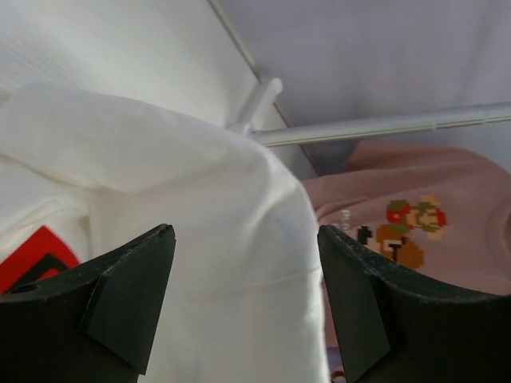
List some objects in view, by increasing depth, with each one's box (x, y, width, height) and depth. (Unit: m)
- white metal rack: [230, 79, 281, 68]; 0.446 m
- pink t-shirt: [303, 141, 208, 153]; 0.553 m

